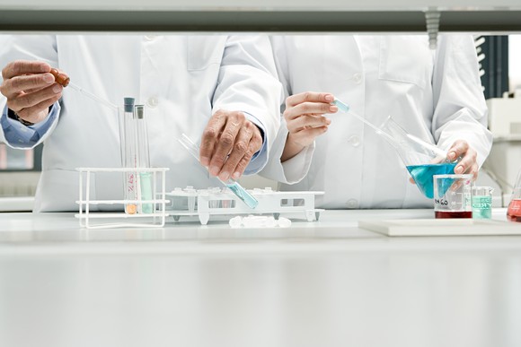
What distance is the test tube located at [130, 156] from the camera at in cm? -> 133 cm.
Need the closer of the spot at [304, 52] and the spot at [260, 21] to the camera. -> The spot at [260, 21].
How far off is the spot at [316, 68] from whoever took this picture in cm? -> 197 cm.
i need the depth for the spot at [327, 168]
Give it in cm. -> 198 cm.
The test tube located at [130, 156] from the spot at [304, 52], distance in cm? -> 74 cm.
